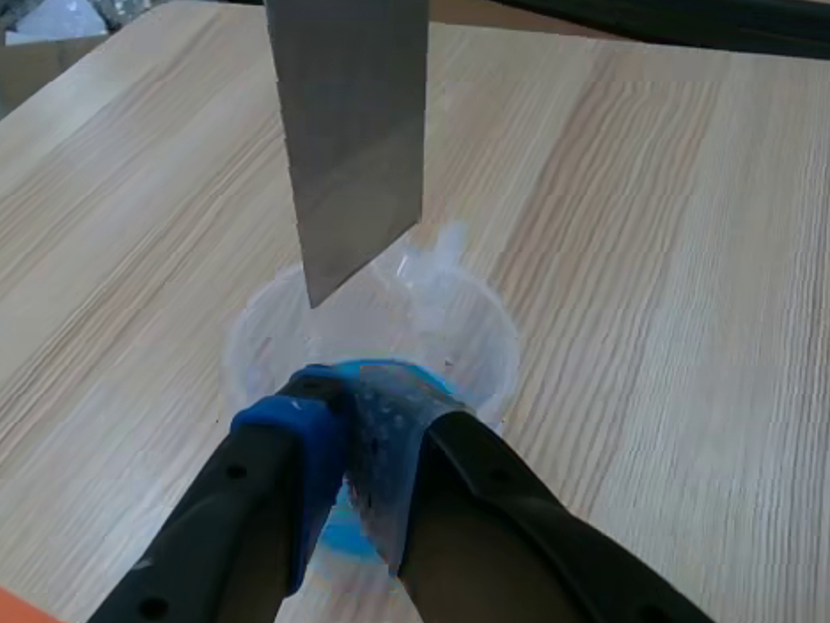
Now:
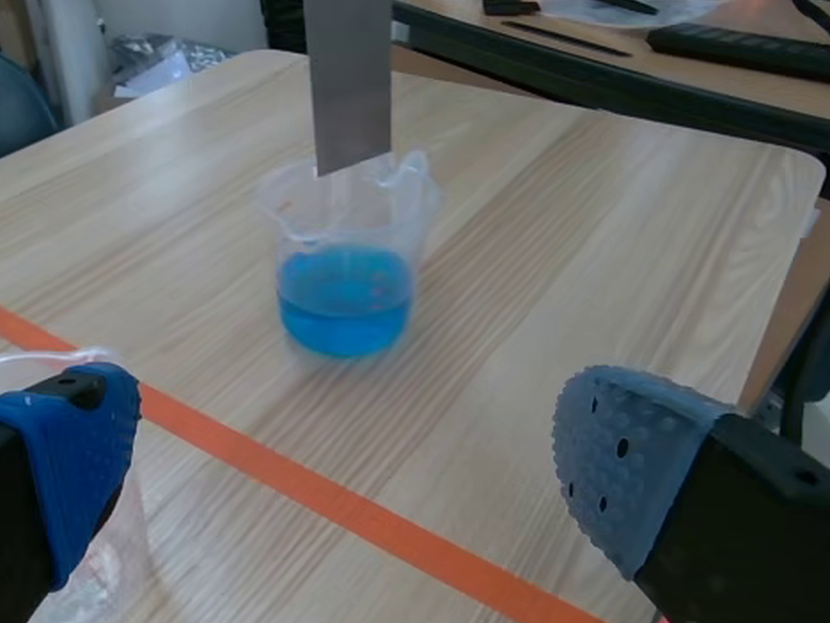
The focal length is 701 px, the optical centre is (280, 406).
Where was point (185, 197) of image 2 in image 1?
[109, 268]
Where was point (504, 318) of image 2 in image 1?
[594, 434]
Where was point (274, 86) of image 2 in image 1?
[196, 59]
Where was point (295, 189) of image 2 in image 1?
[277, 319]
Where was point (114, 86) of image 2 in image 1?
[3, 31]
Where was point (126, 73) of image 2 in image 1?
[15, 14]
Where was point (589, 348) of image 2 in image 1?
[727, 474]
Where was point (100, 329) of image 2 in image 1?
[23, 541]
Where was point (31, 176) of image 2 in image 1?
out of view
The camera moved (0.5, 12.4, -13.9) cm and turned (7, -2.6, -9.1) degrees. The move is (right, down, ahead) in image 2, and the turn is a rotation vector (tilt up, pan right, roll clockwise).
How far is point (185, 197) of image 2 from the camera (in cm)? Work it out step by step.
In image 1: (109, 268)
Lens distortion: small
Corrected for the turn = (109, 268) rotated by (-7, 2.6, 9.1) degrees = (162, 334)
Shift in y = 334 - 197 = 137 px
Pixels from centre = 334 - 406 = -72 px
Depth = (focal length * move down - pixels from centre * move ahead) / shift = (701 * 12.4 - (-72) * (-13.9)) / 137 = (8692.4 - 1000.8) / 137 = 7691.6 / 137 = 56.1 cm
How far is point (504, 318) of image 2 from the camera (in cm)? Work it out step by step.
In image 1: (594, 434)
Lens distortion: small
Corrected for the turn = (594, 434) rotated by (-7, 2.6, 9.1) degrees = (623, 576)
Shift in y = 576 - 318 = 258 px
Pixels from centre = 576 - 406 = 170 px
Depth = (focal length * move down - pixels from centre * move ahead) / shift = (701 * 12.4 - 170 * (-13.9)) / 258 = (8692.4 - (-2363)) / 258 = 11055.4 / 258 = 42.9 cm
